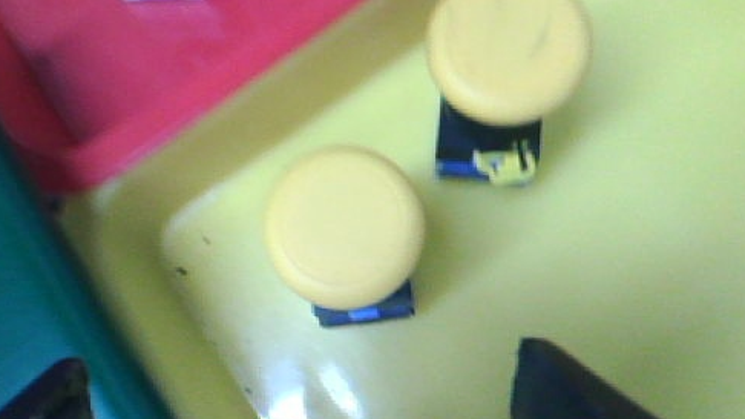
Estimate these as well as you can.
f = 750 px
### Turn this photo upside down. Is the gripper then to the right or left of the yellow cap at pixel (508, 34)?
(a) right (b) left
a

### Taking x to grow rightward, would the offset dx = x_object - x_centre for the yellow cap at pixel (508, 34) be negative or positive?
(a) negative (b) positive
b

